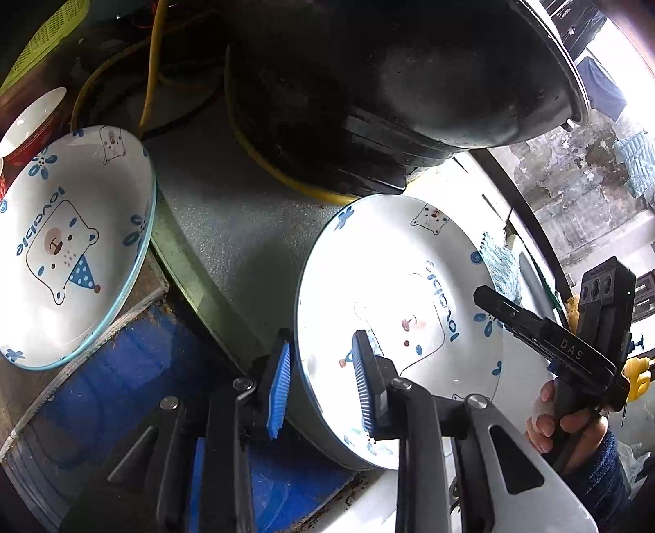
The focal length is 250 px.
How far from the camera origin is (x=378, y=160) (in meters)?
0.151

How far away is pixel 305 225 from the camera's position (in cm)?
17.7

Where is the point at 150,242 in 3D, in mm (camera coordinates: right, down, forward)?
(-120, -21, 140)

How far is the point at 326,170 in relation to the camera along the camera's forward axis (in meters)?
0.157

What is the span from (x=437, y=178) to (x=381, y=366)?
25.4cm

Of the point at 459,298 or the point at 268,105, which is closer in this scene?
the point at 268,105

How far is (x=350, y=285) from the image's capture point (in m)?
0.158

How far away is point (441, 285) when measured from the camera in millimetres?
195

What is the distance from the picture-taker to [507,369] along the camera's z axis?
234 mm

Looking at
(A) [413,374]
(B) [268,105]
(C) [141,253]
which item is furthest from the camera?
(A) [413,374]

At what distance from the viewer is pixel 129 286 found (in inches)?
3.95

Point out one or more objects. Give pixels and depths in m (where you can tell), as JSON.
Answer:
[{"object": "red bowl", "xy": [33, 123]}, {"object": "worktop", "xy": [246, 230], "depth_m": 0.161}, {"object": "black cooker", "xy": [389, 82], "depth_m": 0.084}]

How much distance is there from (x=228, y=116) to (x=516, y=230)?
422 millimetres

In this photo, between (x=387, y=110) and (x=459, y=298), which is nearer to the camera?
(x=387, y=110)

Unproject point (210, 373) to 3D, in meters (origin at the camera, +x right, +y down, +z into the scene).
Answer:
(-0.074, 0.064, 0.139)

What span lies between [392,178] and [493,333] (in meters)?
0.153

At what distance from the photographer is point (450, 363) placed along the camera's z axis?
0.578ft

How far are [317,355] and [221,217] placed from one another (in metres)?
0.109
